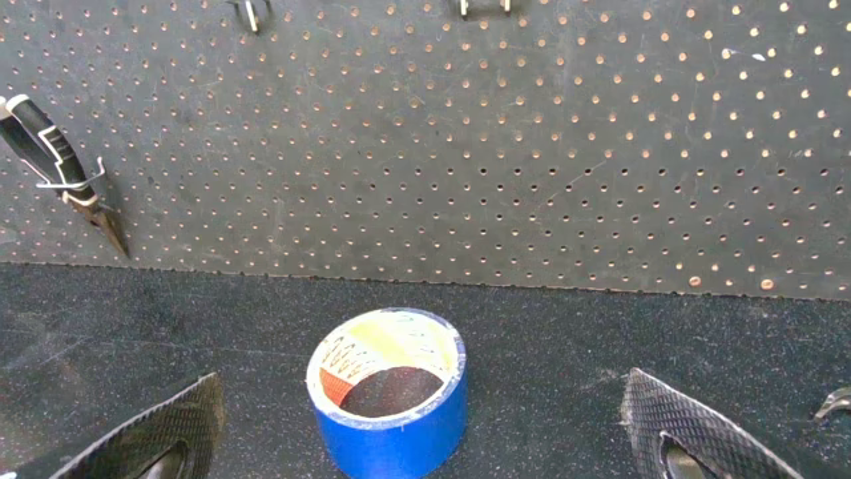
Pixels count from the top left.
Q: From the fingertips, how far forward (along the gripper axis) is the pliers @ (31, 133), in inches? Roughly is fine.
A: ~10 inches.
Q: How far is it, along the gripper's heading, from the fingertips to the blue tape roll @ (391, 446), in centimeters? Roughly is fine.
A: ~7 centimeters.
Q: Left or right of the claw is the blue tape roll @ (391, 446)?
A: Left.
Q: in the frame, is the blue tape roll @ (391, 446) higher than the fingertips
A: No.
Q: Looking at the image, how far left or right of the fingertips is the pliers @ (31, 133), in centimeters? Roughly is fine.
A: 31 centimeters left.
